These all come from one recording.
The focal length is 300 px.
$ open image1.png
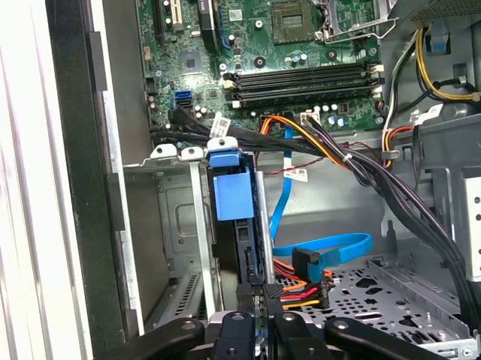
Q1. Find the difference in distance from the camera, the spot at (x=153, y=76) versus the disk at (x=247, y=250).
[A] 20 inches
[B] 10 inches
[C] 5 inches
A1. C

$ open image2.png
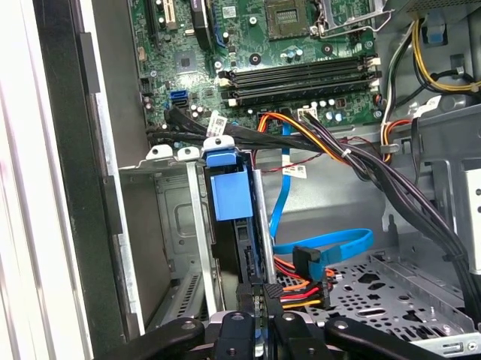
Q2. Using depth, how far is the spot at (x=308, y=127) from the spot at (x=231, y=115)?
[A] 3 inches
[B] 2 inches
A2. A

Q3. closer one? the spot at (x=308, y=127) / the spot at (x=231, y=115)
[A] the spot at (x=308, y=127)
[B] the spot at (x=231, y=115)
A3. A

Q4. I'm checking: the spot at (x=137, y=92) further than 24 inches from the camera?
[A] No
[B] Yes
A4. A

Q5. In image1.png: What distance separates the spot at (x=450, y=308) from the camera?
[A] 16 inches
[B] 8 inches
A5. B

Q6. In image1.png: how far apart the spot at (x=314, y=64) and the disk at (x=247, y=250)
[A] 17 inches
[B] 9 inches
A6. B

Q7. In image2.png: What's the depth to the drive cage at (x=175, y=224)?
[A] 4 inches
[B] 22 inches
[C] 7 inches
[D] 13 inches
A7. D

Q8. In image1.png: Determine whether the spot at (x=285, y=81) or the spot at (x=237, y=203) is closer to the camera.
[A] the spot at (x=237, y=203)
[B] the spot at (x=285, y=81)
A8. A

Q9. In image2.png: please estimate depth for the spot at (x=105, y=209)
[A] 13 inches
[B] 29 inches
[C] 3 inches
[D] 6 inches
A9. D

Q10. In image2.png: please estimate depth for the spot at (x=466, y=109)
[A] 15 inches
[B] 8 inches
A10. B

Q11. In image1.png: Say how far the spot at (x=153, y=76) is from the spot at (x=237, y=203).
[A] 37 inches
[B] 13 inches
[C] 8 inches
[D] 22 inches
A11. C

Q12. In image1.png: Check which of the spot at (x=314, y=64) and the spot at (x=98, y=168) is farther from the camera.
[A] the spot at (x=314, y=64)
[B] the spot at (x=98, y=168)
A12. A

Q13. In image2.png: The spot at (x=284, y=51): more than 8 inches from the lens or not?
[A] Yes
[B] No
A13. A

